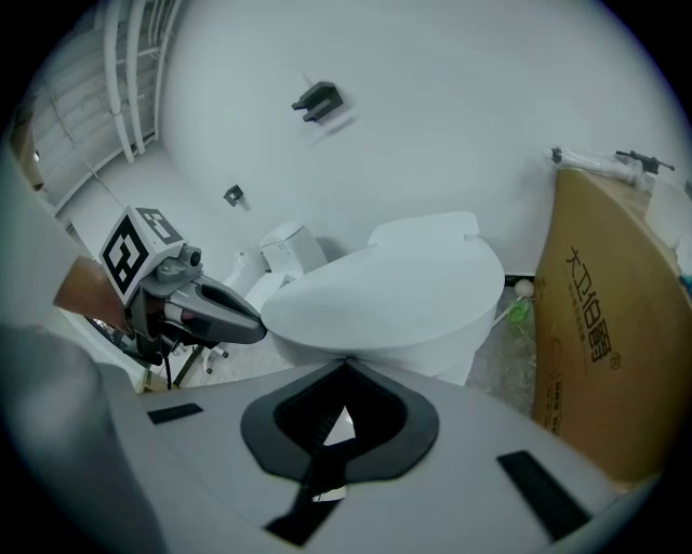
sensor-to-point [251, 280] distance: 153.8 cm.
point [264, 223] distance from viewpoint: 135.3 cm.
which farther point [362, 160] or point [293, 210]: Point [293, 210].
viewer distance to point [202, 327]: 12.0 cm.
